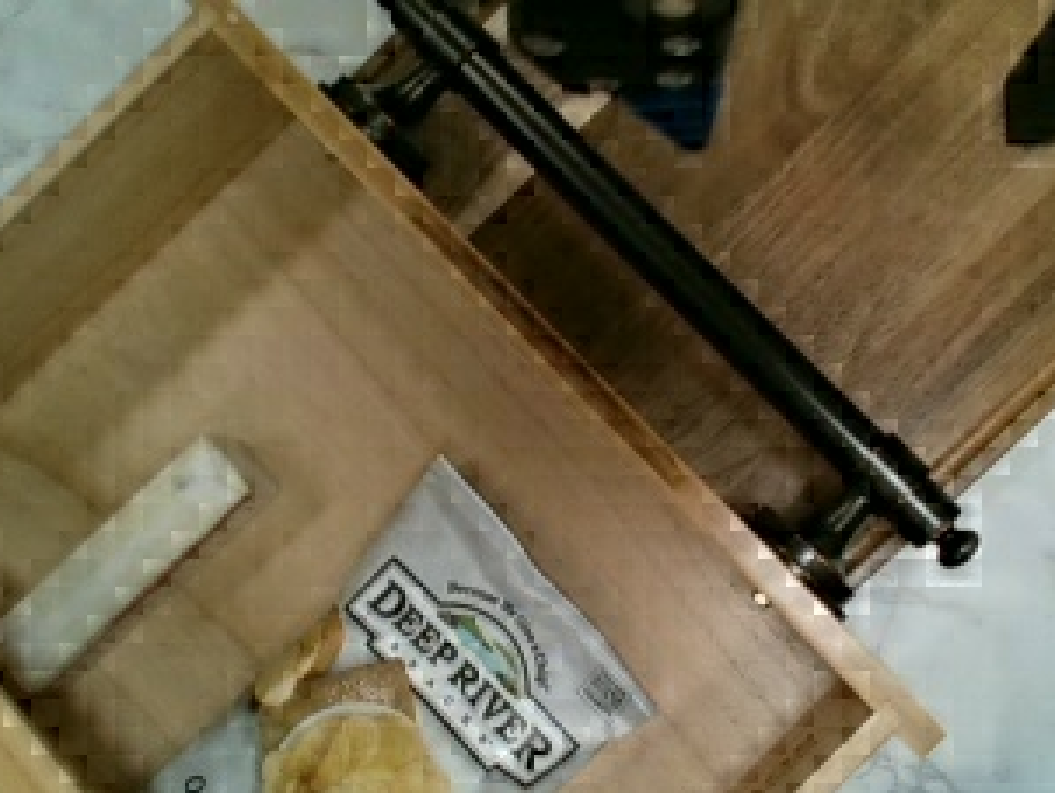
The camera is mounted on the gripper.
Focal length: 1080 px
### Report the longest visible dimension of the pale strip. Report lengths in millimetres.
115

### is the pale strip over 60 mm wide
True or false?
False

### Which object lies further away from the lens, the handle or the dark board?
dark board

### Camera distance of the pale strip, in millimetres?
409

